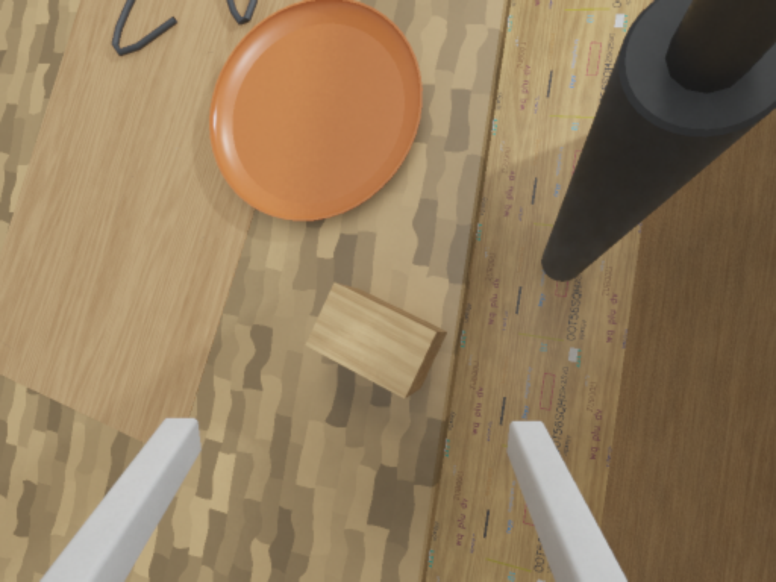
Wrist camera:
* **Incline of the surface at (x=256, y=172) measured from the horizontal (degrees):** 1°
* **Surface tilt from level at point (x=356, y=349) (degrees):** 0°
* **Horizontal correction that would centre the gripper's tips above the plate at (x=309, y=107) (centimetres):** 20.3 cm
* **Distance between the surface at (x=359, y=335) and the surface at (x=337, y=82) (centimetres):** 18.3 cm
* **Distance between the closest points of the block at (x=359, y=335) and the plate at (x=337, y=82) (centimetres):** 5.0 cm
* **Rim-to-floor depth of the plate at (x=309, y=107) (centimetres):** 0.8 cm
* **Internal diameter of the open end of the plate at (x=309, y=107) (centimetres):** 15.4 cm
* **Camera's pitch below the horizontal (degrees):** 75°
